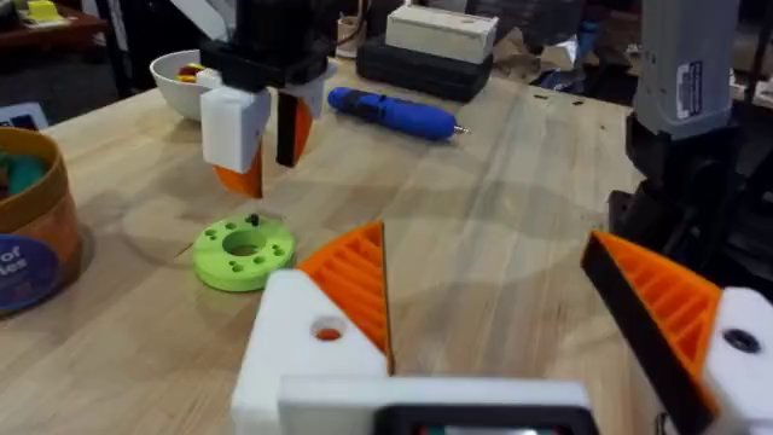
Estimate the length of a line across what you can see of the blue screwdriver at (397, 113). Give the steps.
Actual size: about 4.4 cm
Edges: (394, 128), (402, 99)
Apparent size = sqrt((402 - 394)^2 + (128 - 99)^2) = 30 px
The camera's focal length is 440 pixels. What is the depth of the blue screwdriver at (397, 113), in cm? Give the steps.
Distance from the camera = focal length * actual size / apparent size = 440 * 4.4 / 30 = 64.5 cm
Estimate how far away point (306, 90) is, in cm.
34.2
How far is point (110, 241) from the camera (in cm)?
41.2
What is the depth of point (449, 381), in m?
0.10
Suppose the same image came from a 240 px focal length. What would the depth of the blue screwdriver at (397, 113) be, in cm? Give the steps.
Distance from the camera = focal length * actual size / apparent size = 240 * 4.4 / 30 = 35.2 cm
